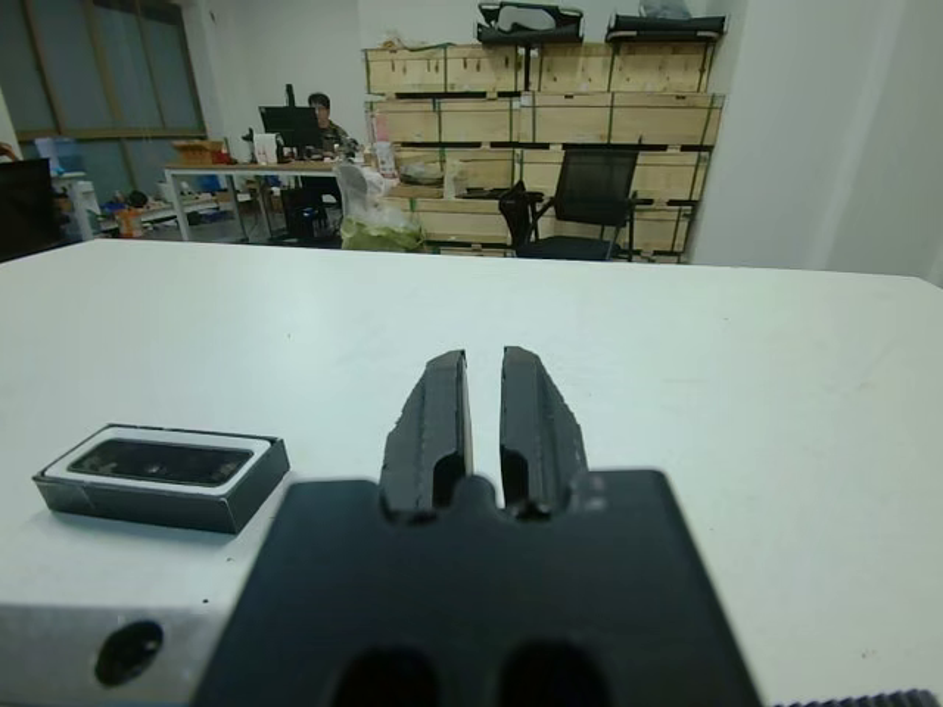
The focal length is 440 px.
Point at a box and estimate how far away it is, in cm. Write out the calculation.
Pixel: (174, 504)
Opposite edges: (47, 466), (273, 487)
Apparent size = √((273 − 47)² + (487 − 466)²) = 227 px
Actual size ≈ 11.1 cm
Depth = focal length × actual size ÷ apparent size = 440 × 11.1 ÷ 227 = 21.5 cm
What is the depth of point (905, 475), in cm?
24.2
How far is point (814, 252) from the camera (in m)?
2.101
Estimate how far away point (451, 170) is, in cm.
274.5
